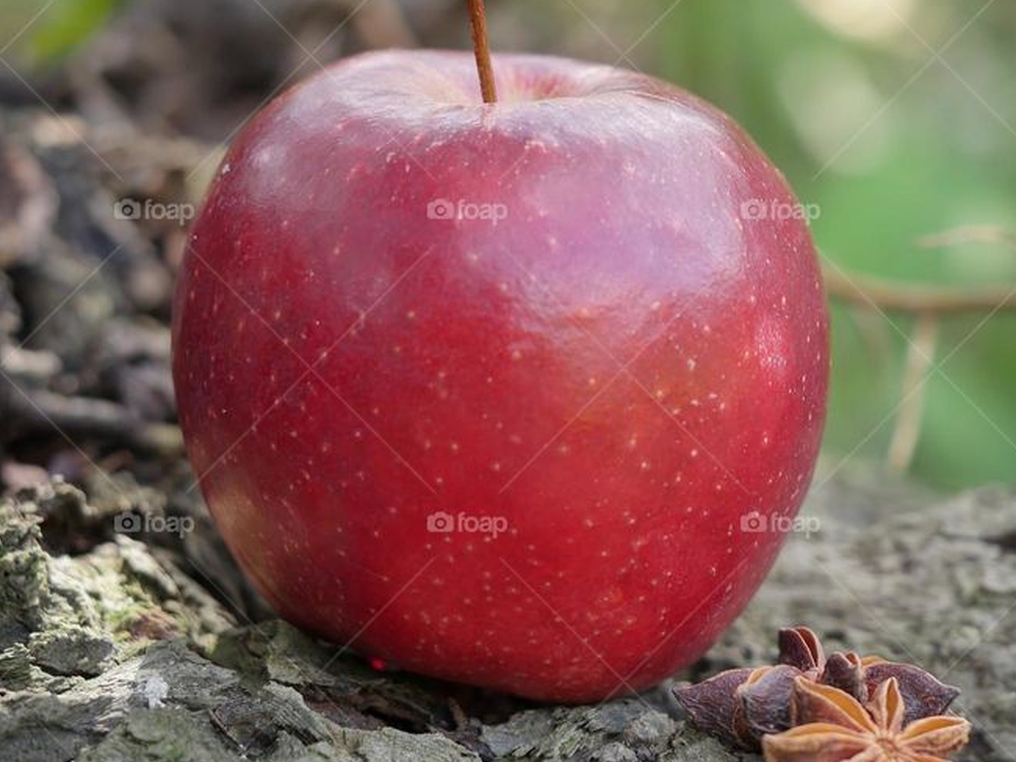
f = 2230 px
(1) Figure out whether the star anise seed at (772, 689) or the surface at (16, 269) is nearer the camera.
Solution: The star anise seed at (772, 689)
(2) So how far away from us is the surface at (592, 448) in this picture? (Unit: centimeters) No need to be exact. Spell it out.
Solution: Twenty-four centimetres
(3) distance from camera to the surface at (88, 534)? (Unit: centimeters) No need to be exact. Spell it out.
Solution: Twenty-seven centimetres
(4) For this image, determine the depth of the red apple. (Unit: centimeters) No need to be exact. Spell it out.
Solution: Twenty-four centimetres
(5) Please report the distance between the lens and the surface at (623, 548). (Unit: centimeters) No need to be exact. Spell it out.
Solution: Twenty-five centimetres
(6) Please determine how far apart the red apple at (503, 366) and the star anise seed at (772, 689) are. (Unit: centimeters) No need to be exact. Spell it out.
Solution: Five centimetres
